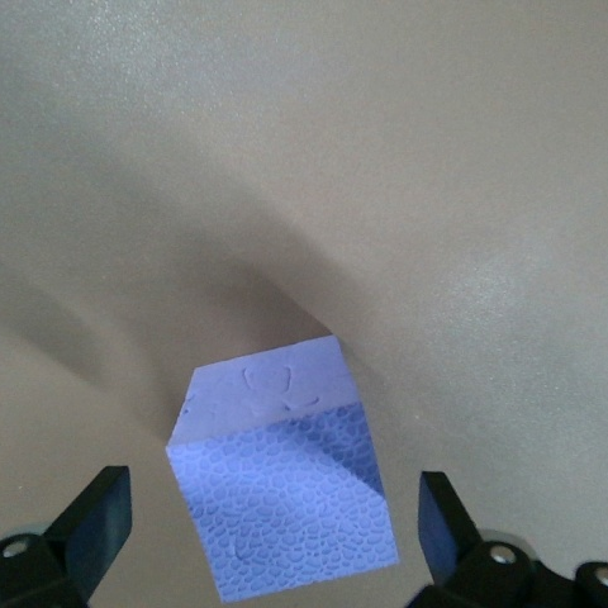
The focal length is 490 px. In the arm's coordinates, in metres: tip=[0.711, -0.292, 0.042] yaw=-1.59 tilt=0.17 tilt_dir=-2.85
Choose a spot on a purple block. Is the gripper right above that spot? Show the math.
Purple block: at (272, 459)
Where the gripper would land: (275, 495)
Offset right in the picture ≈ 0.001 m
Offset up in the picture ≈ 0.022 m
Picture right, in the arm's axes = (cos(yaw), sin(yaw)) = (cos(-1.59), sin(-1.59)) = (-0.019, -1.000)
Picture up, in the arm's axes = (-sin(yaw), cos(yaw)) = (1.000, -0.019)
Move = offset right × picture right + offset up × picture up = 0.001 × (-0.019, -1.000) + 0.022 × (1.000, -0.019) = (0.022, -0.001) m
Goal = tip + move = (0.711, -0.292) + (0.022, -0.001) = (0.733, -0.293) m
Distance to move = √(0.022² + (-0.001)²) = 0.022 m
Lined up (within 0.02 m)? 0.022 ≥ 0.02, so no
